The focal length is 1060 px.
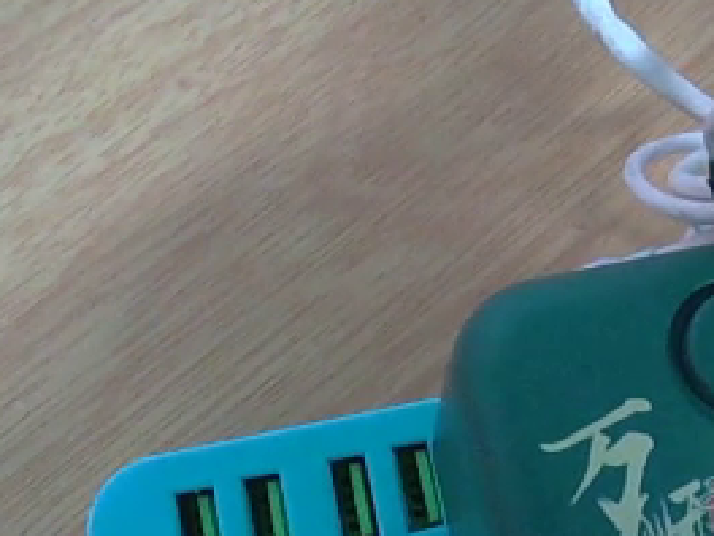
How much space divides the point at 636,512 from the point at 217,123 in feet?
0.419

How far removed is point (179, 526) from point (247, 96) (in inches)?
3.32

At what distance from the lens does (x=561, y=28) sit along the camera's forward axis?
209 millimetres

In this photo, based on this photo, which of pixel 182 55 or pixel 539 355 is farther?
pixel 182 55

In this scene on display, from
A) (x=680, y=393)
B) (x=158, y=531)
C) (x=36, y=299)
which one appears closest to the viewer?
(x=680, y=393)

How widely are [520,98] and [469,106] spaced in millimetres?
10

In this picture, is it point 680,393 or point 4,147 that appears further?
point 4,147

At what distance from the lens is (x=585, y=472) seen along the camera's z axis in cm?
9.8

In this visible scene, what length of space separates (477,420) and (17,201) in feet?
0.401

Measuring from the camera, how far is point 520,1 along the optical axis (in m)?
0.210

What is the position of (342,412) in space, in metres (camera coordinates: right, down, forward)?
(-0.002, 0.025, 0.189)

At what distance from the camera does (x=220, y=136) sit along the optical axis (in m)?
0.202

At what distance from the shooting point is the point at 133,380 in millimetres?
190

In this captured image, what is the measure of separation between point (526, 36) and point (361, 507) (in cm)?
10.1

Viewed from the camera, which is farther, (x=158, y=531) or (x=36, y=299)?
(x=36, y=299)

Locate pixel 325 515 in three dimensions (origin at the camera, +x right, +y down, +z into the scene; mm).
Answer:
(-4, 35, 155)

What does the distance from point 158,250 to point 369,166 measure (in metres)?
0.041

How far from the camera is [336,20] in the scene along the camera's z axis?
20.8 cm

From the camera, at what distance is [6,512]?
0.605 feet

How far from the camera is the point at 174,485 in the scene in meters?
0.156

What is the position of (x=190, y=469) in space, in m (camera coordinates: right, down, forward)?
(-0.023, 0.028, 0.156)

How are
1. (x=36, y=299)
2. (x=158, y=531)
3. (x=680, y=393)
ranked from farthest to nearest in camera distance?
(x=36, y=299) > (x=158, y=531) > (x=680, y=393)

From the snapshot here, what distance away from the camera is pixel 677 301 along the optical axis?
104 mm
